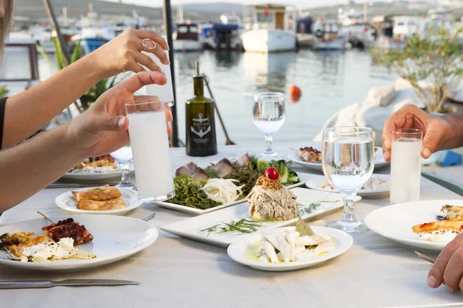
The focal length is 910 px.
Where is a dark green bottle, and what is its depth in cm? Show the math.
Position in the image: (200, 121)
Edges: (197, 62), (201, 155)
Span in the image = √((201 − 197)² + (155 − 62)²) = 93 px
Actual span ≈ 21.4 cm
Distance = focal length × actual span / span in the image = 910 × 21.4 / 93 = 209.4 cm
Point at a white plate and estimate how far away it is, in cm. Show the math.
Position in the image: (242, 212)
Edges: (163, 230), (358, 196)
Span in the image = √((358 − 163)² + (230 − 196)²) = 198 px
Actual span ≈ 32.1 cm
Distance = focal length × actual span / span in the image = 910 × 32.1 / 198 = 147.5 cm
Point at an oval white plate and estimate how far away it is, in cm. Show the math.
Position in the image: (296, 265)
Edges: (230, 257), (352, 243)
Span in the image = √((352 − 230)² + (257 − 243)²) = 123 px
Actual span ≈ 17.4 cm
Distance = focal length × actual span / span in the image = 910 × 17.4 / 123 = 128.7 cm
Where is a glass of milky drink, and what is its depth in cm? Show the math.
Position in the image: (150, 148)
Edges: (143, 97), (157, 200)
Span in the image = √((157 − 143)² + (200 − 97)²) = 104 px
Actual span ≈ 15.9 cm
Distance = focal length × actual span / span in the image = 910 × 15.9 / 104 = 139.1 cm
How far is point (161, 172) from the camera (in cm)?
140.1
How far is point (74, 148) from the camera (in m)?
1.427
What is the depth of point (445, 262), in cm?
118.1
